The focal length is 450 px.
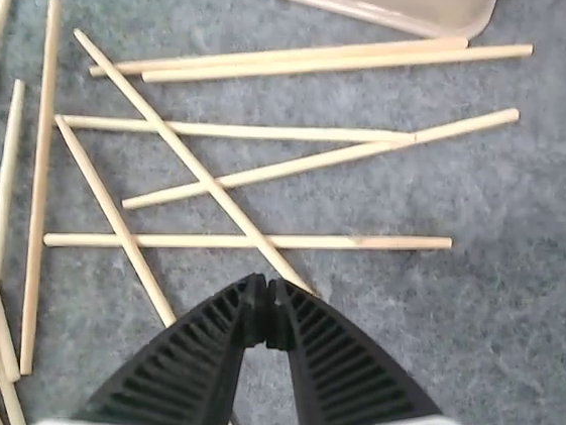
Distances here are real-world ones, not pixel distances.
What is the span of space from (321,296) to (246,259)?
39mm

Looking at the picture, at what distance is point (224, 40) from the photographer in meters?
0.24

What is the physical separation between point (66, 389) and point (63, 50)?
177mm

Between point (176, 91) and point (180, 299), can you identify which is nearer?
point (180, 299)

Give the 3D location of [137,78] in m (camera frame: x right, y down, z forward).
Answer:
(-0.077, -0.071, 0.246)

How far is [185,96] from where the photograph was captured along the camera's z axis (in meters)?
0.24

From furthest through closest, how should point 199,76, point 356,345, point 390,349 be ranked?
1. point 199,76
2. point 390,349
3. point 356,345

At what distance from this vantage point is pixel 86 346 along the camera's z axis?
21.8cm

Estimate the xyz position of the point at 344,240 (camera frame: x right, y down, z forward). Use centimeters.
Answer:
(2.8, 1.3, 20.8)

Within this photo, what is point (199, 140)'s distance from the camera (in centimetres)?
23.3

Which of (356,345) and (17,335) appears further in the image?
(17,335)

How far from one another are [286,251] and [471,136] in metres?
0.10

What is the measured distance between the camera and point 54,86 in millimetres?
253

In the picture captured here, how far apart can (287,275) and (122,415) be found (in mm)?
131

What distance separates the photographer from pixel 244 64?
23.5cm

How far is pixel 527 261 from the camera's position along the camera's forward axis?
0.20m

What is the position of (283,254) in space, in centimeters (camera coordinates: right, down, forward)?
(0.0, 2.0, 21.4)

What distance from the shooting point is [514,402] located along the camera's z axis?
0.606 ft

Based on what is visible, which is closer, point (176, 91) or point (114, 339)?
point (114, 339)

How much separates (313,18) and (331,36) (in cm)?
1.5

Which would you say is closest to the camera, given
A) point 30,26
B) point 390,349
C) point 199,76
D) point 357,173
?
point 390,349

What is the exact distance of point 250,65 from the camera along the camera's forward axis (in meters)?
0.23
